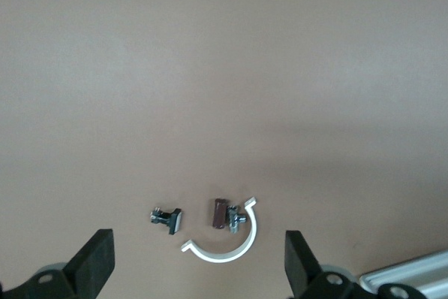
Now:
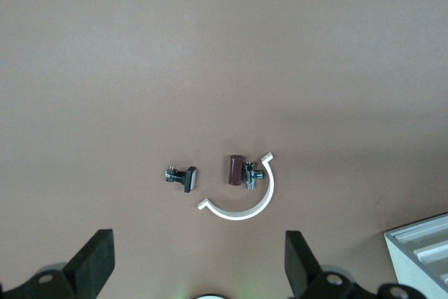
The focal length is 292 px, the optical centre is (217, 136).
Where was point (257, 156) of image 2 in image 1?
[240, 200]
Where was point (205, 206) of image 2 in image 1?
[189, 248]
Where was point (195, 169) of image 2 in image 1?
[180, 211]
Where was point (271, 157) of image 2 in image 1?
[254, 202]
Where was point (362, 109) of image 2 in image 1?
[339, 159]
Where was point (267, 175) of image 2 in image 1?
[250, 219]
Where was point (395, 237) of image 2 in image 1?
[369, 281]
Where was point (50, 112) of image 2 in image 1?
[39, 151]
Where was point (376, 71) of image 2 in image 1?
[353, 125]
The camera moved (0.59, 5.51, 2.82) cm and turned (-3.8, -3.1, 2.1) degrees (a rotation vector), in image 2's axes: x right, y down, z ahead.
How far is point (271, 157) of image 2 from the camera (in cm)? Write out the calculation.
Match in image 1: (254, 202)
Lens distortion: small
With the camera's turn undone = (254, 202) rotated by (3.8, 3.1, -2.1) degrees = (272, 181)
Disparity in y = 181 - 157 = 24 px
Pixels from centre = 181 - 136 = 45 px
Depth = (focal length * move down - pixels from centre * move ahead) / disparity = (292 * 5.51 - 45 * 2.82) / 24 = (1608.92 - 126.9) / 24 = 1482.02 / 24 = 61.8 cm
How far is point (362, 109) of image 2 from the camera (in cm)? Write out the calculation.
Match in image 1: (339, 159)
Lens distortion: small
With the camera's turn undone = (339, 159) rotated by (3.8, 3.1, -2.1) degrees = (358, 135)
Disparity in y = 135 - 109 = 26 px
Pixels from centre = 135 - 136 = -1 px
Depth = (focal length * move down - pixels from centre * move ahead) / disparity = (292 * 5.51 - (-1) * 2.82) / 26 = (1608.92 - (-2.82)) / 26 = 1611.74 / 26 = 62.0 cm
